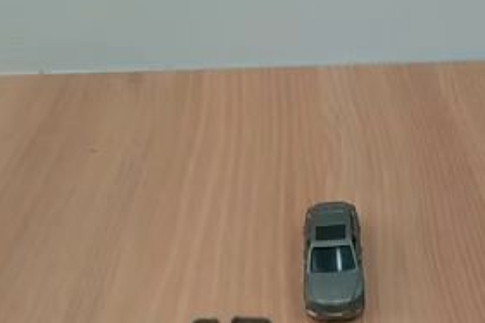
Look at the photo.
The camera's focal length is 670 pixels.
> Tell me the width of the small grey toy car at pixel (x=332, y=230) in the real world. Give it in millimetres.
Looks like 25 millimetres.
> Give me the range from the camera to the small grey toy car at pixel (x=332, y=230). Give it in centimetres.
Its depth is about 30.1 centimetres.
